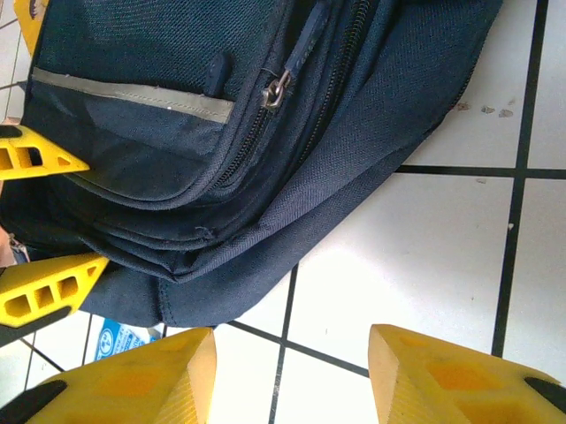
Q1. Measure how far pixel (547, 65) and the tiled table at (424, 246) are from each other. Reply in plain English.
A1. Looks like 9 centimetres.

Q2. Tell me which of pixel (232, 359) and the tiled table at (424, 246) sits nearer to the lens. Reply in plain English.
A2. Looks like the tiled table at (424, 246).

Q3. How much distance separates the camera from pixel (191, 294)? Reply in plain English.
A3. About 19 centimetres.

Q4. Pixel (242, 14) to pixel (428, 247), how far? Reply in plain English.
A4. Estimated: 13 centimetres.

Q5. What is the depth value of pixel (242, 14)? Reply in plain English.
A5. The camera is 15 centimetres from pixel (242, 14).

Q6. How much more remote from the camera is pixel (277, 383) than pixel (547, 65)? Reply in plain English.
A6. Roughly 5 centimetres farther from the camera.

